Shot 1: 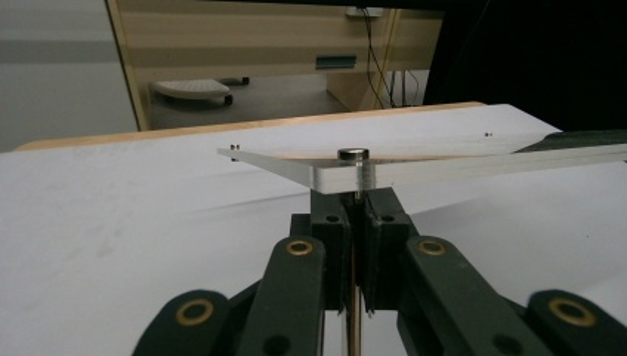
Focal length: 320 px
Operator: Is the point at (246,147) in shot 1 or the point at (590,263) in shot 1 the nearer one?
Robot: point at (590,263) in shot 1
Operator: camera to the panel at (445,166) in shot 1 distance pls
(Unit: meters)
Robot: 0.088
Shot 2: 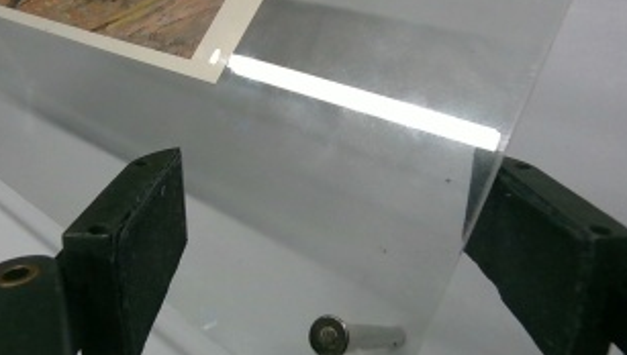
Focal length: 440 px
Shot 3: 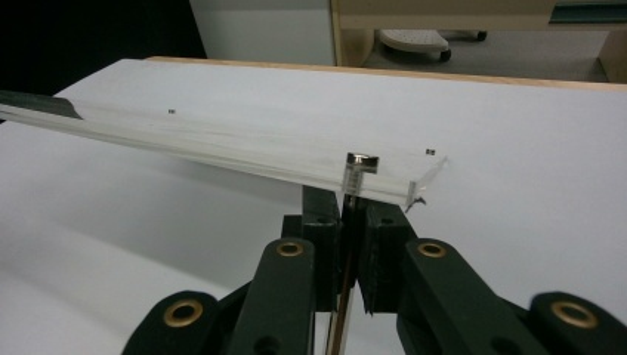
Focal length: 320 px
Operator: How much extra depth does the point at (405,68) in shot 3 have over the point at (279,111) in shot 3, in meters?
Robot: 1.258
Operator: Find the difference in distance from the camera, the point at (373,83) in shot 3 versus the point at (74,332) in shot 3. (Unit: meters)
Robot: 0.194
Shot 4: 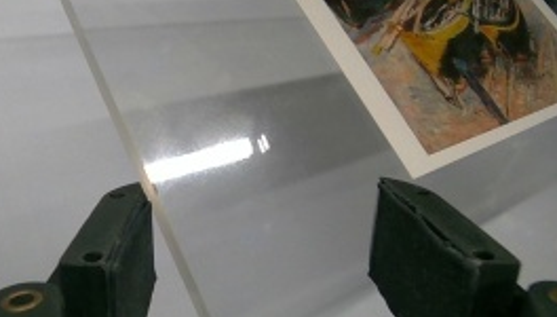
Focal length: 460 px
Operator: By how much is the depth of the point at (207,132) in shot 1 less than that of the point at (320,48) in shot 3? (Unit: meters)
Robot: 0.992
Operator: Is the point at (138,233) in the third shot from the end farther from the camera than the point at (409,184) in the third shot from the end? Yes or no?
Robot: No.
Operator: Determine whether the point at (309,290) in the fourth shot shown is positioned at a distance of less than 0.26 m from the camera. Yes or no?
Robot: Yes.
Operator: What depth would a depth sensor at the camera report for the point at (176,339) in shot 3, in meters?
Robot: 0.050
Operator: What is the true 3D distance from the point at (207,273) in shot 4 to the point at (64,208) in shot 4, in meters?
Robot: 0.060
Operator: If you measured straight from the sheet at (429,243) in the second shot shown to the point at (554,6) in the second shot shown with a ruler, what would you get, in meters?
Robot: 0.130
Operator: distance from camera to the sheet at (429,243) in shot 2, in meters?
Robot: 0.156
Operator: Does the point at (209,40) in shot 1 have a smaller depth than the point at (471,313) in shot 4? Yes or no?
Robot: No.
